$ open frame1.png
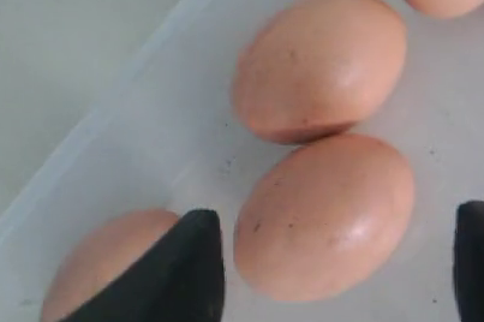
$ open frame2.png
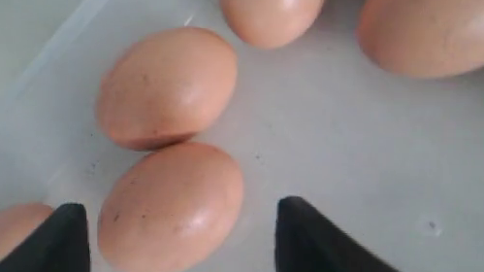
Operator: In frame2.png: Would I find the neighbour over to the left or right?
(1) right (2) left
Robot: 2
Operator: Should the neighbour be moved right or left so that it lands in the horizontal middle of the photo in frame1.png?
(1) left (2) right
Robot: 1
